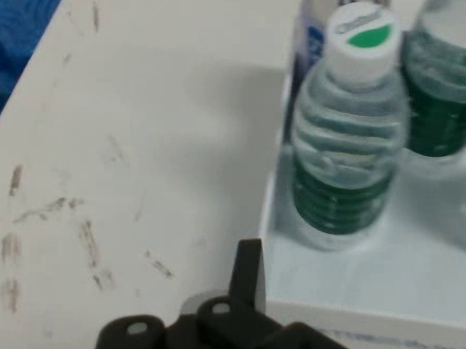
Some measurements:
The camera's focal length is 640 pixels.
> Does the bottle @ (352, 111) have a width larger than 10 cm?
No.
